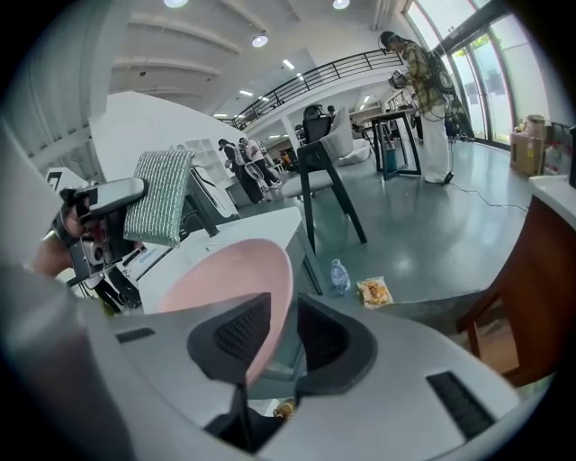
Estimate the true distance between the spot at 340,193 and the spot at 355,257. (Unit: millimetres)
370
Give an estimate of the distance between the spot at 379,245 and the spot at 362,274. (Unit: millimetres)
235
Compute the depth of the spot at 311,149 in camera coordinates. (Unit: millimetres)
543
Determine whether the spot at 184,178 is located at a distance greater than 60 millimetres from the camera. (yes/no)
Yes.
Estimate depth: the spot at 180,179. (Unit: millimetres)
131
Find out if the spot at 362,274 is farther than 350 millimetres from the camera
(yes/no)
Yes.
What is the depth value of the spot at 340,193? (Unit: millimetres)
630
